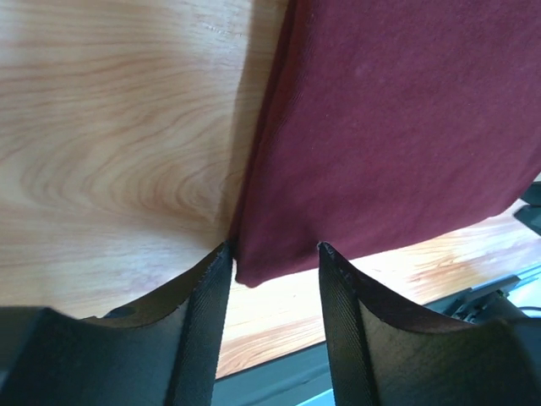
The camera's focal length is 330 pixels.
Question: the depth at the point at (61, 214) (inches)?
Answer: 4.0 inches

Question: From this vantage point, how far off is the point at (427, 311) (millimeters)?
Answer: 76 millimeters

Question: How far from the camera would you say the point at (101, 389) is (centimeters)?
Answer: 4.5 centimeters

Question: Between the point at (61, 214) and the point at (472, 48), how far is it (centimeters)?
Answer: 16.3 centimeters

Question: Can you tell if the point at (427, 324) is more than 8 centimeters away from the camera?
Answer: No

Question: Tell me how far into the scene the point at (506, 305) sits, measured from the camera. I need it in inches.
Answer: 18.6 inches

